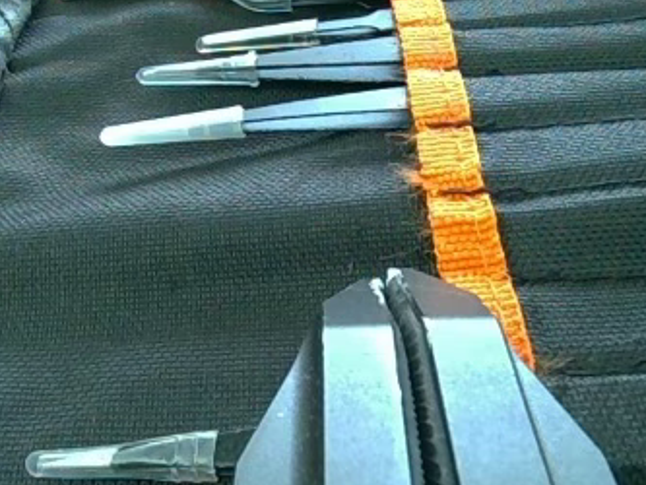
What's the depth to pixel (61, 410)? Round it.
Estimated at 11 cm.
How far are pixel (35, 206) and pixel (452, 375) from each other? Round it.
About 9 cm apart.
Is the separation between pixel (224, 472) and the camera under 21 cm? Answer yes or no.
yes
